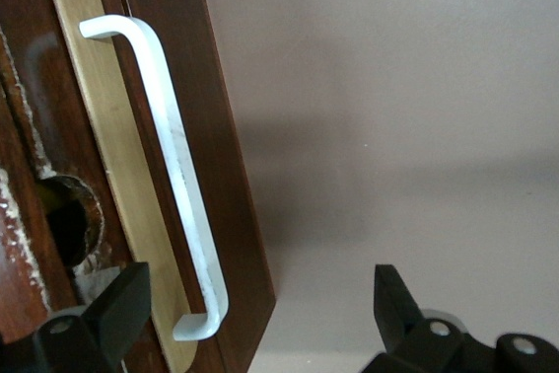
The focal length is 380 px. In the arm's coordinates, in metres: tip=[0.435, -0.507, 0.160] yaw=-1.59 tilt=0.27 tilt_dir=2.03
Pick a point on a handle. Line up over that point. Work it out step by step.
Handle: pixel (170, 166)
Going straight down, the gripper lands at: (322, 171)
Gap right in the image ~ -0.045 m
Gap up in the image ~ 0.048 m
Image right, in the arm's axes = (cos(yaw), sin(yaw)) = (cos(-1.59), sin(-1.59)) = (-0.019, -1.000)
Image up, in the arm's axes = (-sin(yaw), cos(yaw)) = (1.000, -0.019)
Move = gap right * image right + gap up * image up = -0.045 * (-0.019, -1.000) + 0.048 * (1.000, -0.019) = (0.049, 0.044) m
Target = tip + move = (0.435, -0.507) + (0.049, 0.044) = (0.484, -0.463) m
Distance to move = sqrt(0.049**2 + 0.044**2) = 0.066 m
Lined up already (within 0.02 m)? 0.066 >= 0.02, so no
